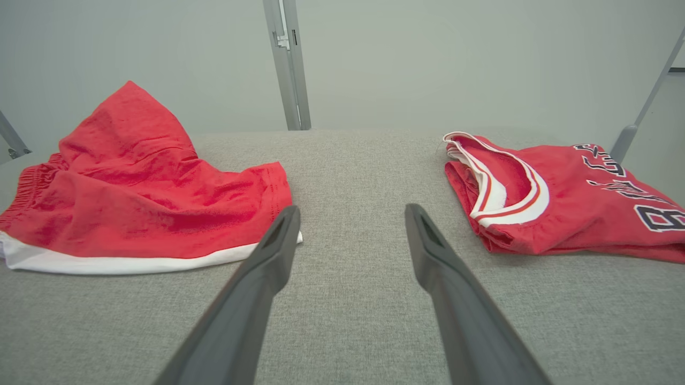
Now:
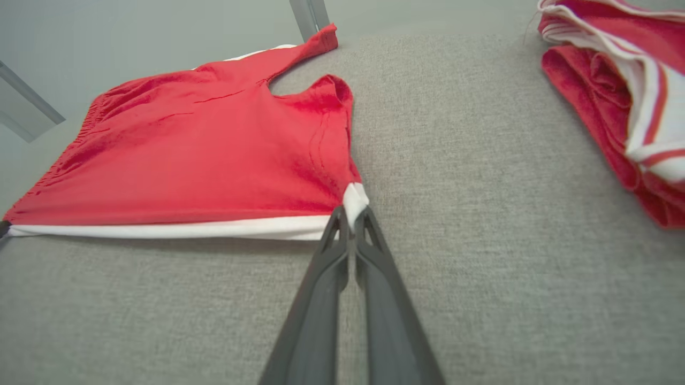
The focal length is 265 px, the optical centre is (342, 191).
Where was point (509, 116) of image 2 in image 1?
[425, 195]
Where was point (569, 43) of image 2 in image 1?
[458, 160]
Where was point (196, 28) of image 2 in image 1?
[196, 94]
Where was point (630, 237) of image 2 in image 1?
[476, 256]
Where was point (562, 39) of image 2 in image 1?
[456, 157]
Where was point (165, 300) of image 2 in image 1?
[209, 285]
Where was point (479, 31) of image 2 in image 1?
[414, 143]
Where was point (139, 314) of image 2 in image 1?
[188, 294]
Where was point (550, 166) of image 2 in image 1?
[442, 222]
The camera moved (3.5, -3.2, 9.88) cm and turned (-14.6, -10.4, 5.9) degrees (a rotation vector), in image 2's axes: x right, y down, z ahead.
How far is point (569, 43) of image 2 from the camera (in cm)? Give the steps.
In image 1: (458, 160)
Lens distortion: too large to triangulate
Depth: about 16.2 cm
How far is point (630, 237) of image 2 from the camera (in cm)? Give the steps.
In image 1: (476, 256)
Lens distortion: too large to triangulate
Depth: about 10.2 cm
